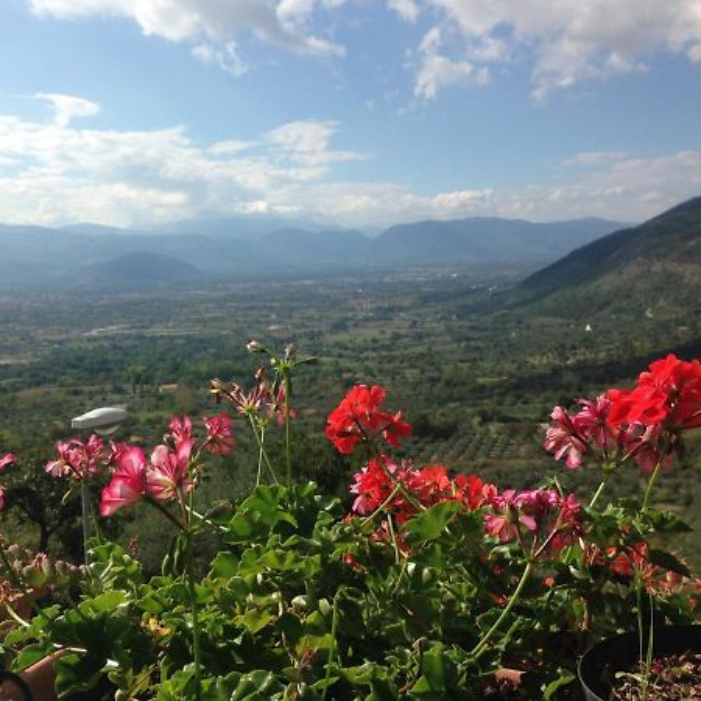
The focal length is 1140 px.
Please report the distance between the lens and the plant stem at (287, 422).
Around 103.5 cm.
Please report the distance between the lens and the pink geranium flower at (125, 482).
Around 82.2 cm.
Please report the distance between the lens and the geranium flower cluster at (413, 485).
Around 110.5 cm.
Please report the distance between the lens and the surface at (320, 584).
Around 91.6 cm.
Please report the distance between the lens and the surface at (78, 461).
Around 113.5 cm.
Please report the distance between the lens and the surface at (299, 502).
Around 99.4 cm.
